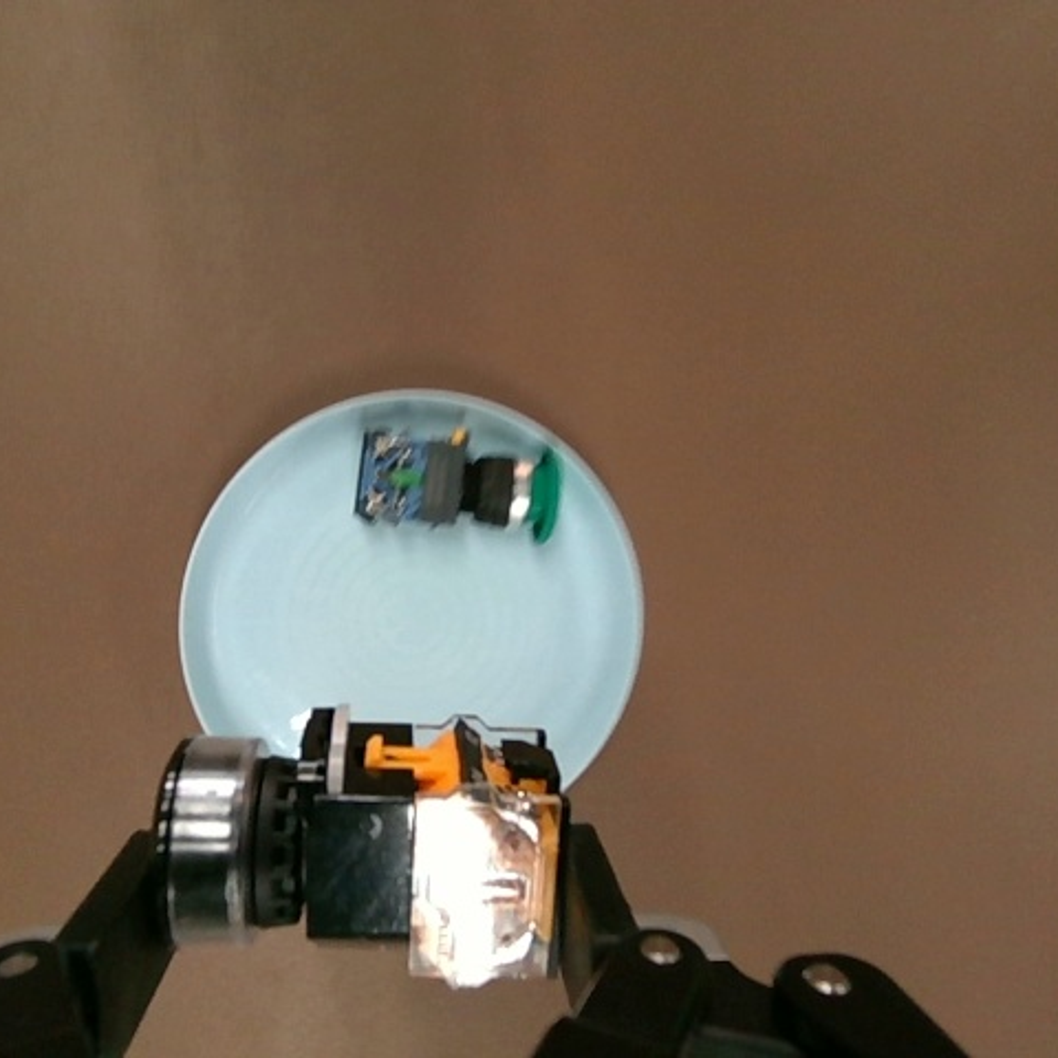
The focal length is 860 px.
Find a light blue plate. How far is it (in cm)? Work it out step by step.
Pixel: (415, 622)
Opposite edges: (192, 555), (641, 601)
Span in the image = √((641 − 192)² + (601 − 555)²) = 451 px
Real span ≈ 18.0 cm
Depth = focal length × real span / span in the image = 860 × 18.0 / 451 = 34.3 cm
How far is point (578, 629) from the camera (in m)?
0.360
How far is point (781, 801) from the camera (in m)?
0.380
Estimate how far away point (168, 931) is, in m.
0.141
